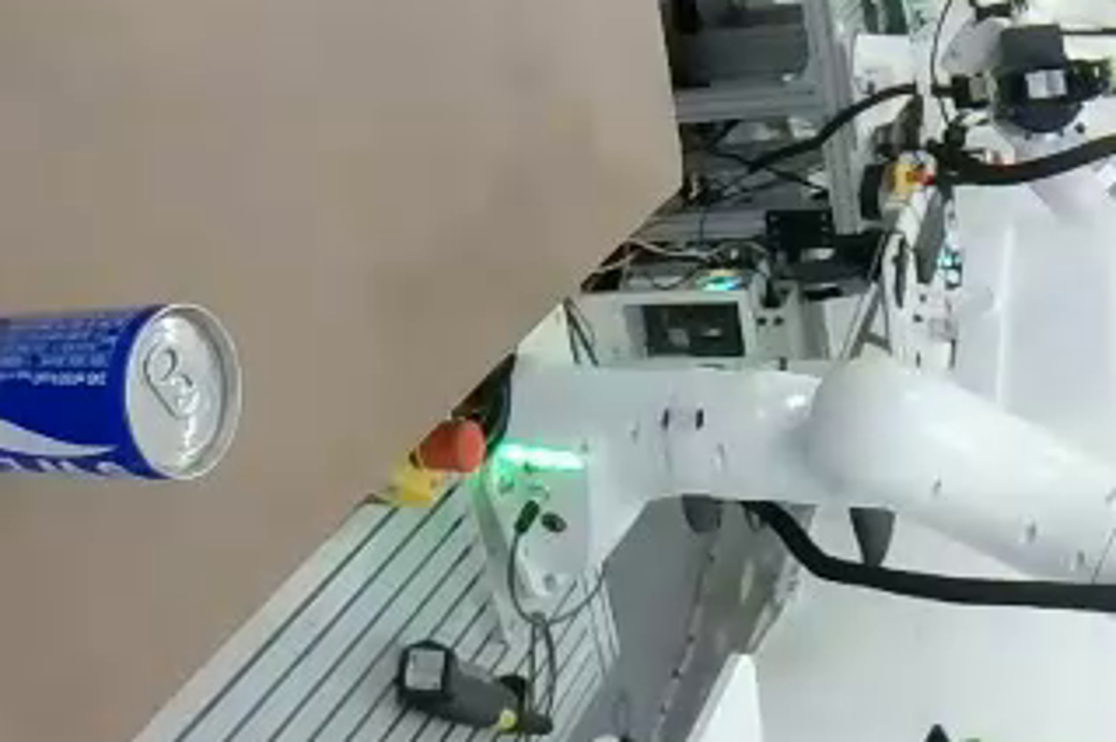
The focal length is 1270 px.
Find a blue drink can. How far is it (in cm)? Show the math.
Location: (78, 390)
Edges: (52, 316), (52, 470)
Size in pixels = 470 - 316 = 154 px
Physical size ≈ 4.6 cm
Depth = focal length · physical size / size in pixels = 1270 · 4.6 / 154 = 37.9 cm
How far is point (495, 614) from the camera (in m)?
1.11
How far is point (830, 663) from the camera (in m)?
4.28
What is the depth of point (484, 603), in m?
1.10
